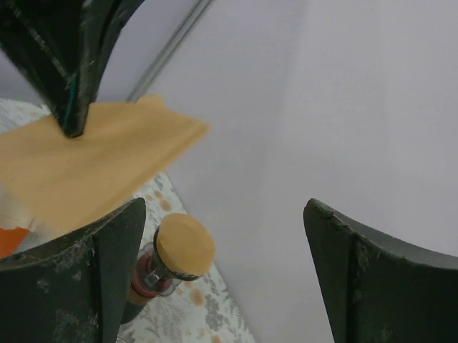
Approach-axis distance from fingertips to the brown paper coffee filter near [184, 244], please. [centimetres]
11.0 centimetres

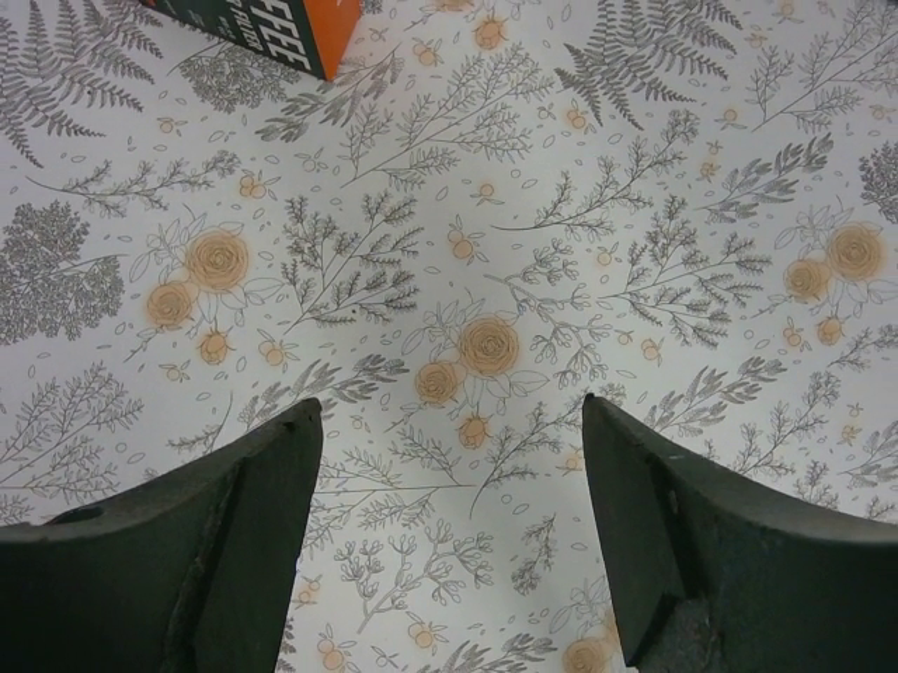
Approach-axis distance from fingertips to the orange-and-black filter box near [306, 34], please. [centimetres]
25.1 centimetres

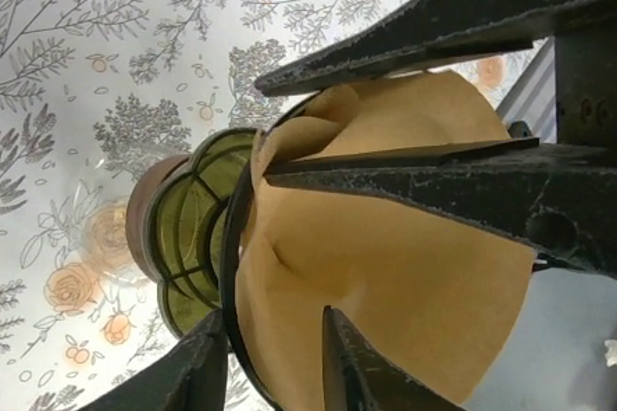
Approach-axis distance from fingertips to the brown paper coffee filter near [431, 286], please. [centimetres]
1.8 centimetres

